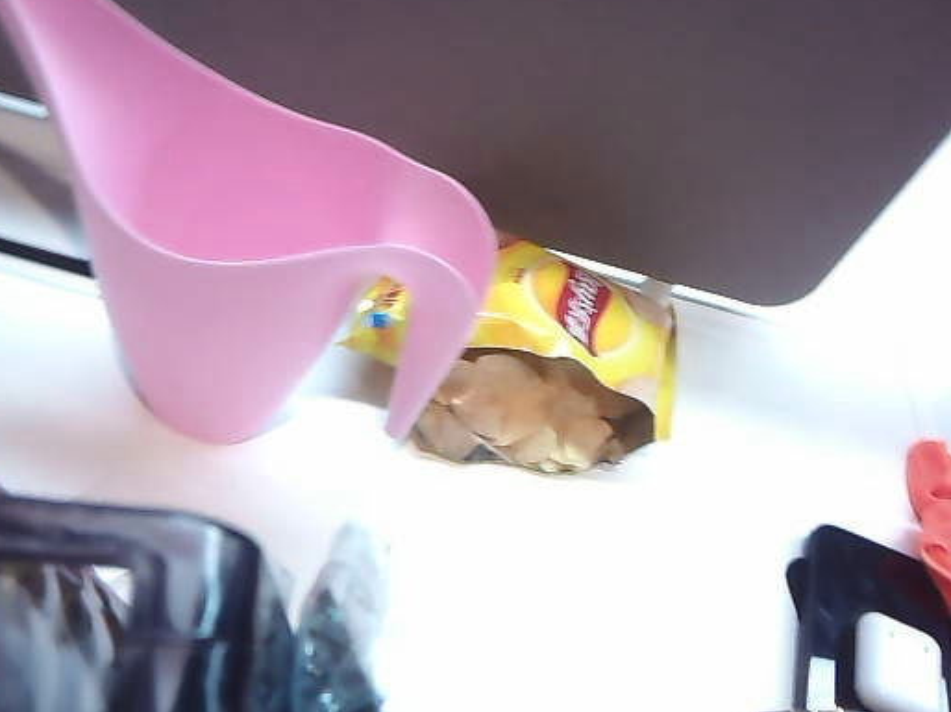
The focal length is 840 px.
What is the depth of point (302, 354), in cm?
43.1
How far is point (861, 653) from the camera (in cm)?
46.4
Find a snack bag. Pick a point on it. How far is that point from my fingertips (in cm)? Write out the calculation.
Where the fingertips would meet: pixel (292, 607), depth ≈ 9.6 cm
Snack bag: pixel (559, 385), depth ≈ 54.4 cm
Ahead = object depth - fingertip depth = 54.4 - 9.6 = 44.8 cm
Right of the fingertips ≈ 13.1 cm
Down from the fingertips ≈ 3.1 cm
Straight-line distance = √(ahead² + right² + down²) = √(44.8² + 13.1² + 3.1²) = 46.8 cm
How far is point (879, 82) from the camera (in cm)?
49.7
